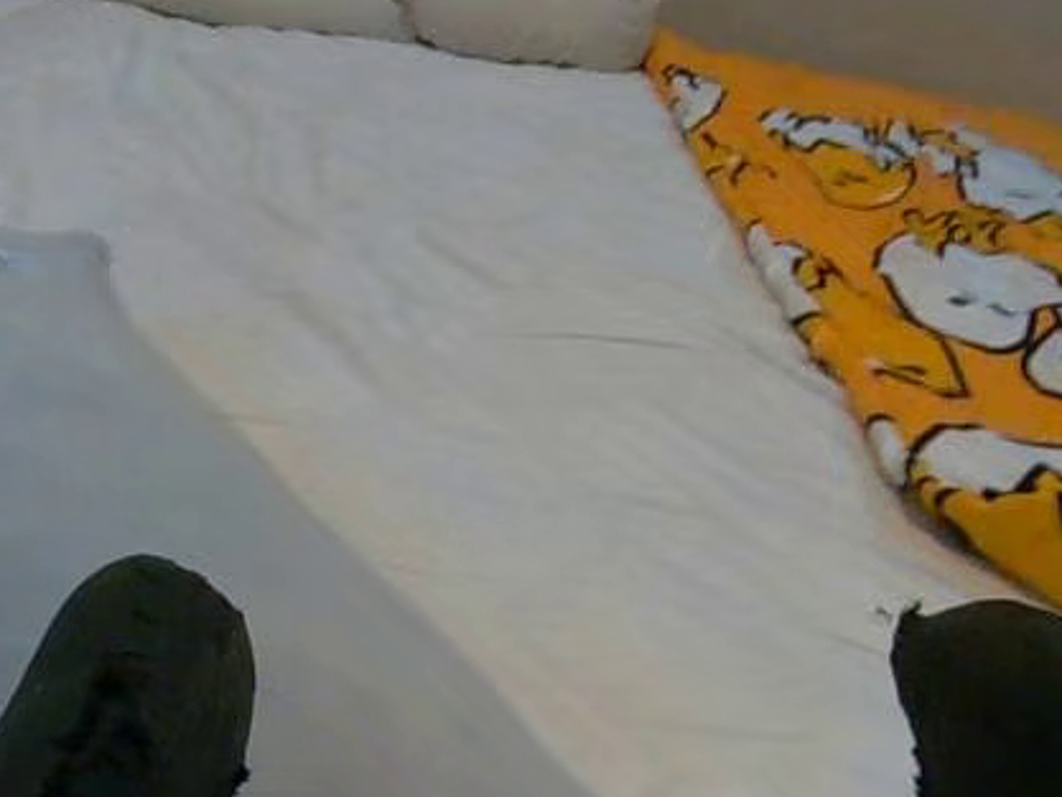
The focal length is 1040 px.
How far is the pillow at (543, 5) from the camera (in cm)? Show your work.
Physical span ≈ 24.5 cm
Opposite edges: (406, 5), (655, 5)
Span in pixels = 655 - 406 = 249 px
Distance = focal length · physical span / span in pixels = 1040 · 24.5 / 249 = 102.3 cm
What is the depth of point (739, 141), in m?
0.846
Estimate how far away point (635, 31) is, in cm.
100.1
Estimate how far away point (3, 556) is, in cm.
16.3
